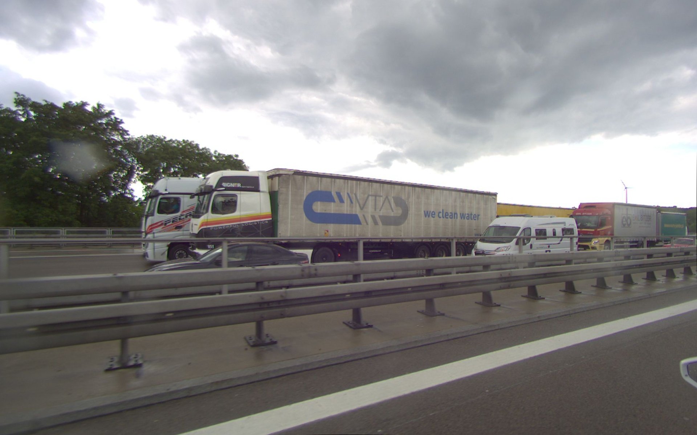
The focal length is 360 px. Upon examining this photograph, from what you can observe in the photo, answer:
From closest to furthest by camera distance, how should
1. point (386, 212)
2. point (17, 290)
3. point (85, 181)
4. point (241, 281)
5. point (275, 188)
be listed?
point (241, 281), point (17, 290), point (275, 188), point (386, 212), point (85, 181)

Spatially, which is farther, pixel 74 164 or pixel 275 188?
pixel 74 164

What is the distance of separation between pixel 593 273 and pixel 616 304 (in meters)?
1.38

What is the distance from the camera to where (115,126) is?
4452cm

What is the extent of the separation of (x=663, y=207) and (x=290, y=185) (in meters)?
49.5

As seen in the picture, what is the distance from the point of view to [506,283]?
5990mm

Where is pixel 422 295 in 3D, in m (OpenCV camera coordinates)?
(1.03, 1.04, 5.14)

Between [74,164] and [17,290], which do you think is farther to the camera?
[74,164]

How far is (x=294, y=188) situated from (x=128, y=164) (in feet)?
120

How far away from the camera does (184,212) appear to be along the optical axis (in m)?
16.0

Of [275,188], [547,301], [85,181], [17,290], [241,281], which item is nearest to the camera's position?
[241,281]

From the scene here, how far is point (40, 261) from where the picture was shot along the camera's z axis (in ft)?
51.2

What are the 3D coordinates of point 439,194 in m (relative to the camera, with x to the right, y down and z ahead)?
(4.69, -1.32, 18.99)

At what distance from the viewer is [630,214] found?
98.0 feet

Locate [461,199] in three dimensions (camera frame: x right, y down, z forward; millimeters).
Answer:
(6084, -1076, 19784)

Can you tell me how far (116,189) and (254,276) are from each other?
48462 mm

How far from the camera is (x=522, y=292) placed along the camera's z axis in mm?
6794

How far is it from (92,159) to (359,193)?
3771cm

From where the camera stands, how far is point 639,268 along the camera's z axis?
10573 millimetres

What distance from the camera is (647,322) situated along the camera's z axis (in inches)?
210

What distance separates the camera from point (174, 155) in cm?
4576

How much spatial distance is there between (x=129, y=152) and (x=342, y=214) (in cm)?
3914
